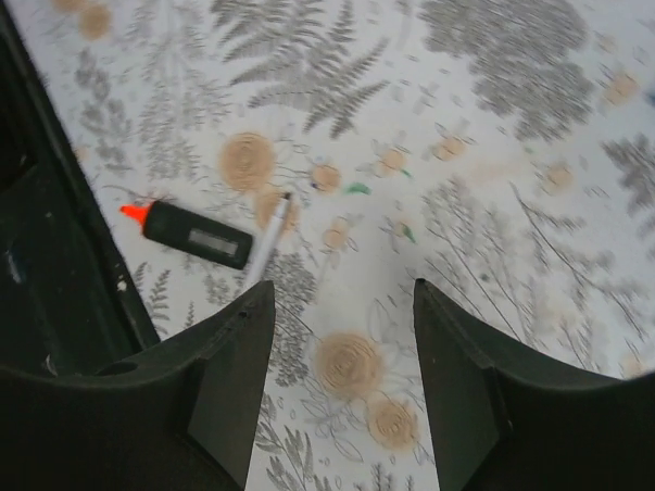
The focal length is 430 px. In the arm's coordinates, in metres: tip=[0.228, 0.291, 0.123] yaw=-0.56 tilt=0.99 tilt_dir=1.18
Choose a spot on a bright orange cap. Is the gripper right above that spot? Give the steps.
Bright orange cap: pixel (138, 213)
Going straight down, the gripper lands at: (390, 285)
Error right in the picture ≈ -0.175 m
Error up in the picture ≈ 0.047 m
Picture right, in the arm's axes = (cos(yaw), sin(yaw)) = (cos(-0.56), sin(-0.56)) = (0.847, -0.531)
Picture up, in the arm's axes = (-sin(yaw), cos(yaw)) = (0.531, 0.847)
Move = error right × picture right + error up × picture up = -0.175 × (0.847, -0.531) + 0.047 × (0.531, 0.847) = (-0.123, 0.133) m
New position = tip + move = (0.228, 0.291) + (-0.123, 0.133) = (0.105, 0.424) m
Distance to move = √((-0.123)² + 0.133²) = 0.181 m
Lined up (within 0.02 m)? 0.181 ≥ 0.02, so no
